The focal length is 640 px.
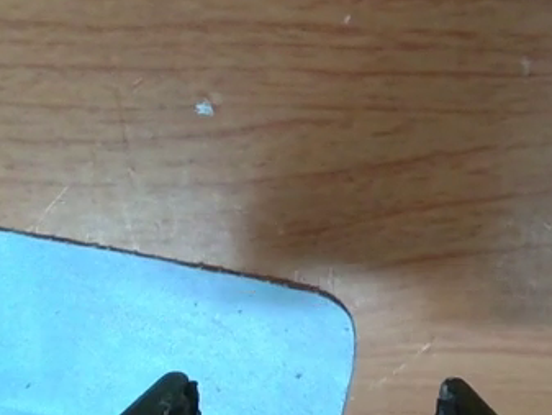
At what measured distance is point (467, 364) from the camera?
11.3 cm

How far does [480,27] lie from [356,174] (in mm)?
29

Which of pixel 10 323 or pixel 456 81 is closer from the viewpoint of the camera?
pixel 456 81

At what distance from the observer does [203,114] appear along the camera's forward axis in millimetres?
101

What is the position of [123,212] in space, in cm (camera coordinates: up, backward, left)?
(-0.1, -11.1, 2.6)

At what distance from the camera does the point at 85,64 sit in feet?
0.33

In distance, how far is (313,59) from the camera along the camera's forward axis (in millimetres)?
95

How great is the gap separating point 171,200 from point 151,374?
37 millimetres

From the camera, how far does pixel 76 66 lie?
0.10 metres

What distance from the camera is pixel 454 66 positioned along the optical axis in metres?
0.09

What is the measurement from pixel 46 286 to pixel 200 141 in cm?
4.2

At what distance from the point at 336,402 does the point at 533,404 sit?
0.04m

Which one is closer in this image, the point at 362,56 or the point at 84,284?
the point at 362,56

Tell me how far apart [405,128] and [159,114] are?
39mm

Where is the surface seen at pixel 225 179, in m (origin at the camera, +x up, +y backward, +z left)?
(0.005, -0.105, 0.008)

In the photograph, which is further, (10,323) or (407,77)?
(10,323)

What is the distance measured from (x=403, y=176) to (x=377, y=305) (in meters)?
0.02

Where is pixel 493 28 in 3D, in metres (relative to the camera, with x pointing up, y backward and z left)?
(0.026, -0.089, -0.031)

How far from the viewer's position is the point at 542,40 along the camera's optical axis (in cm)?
8.9

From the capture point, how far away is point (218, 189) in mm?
106

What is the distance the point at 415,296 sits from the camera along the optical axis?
0.11m
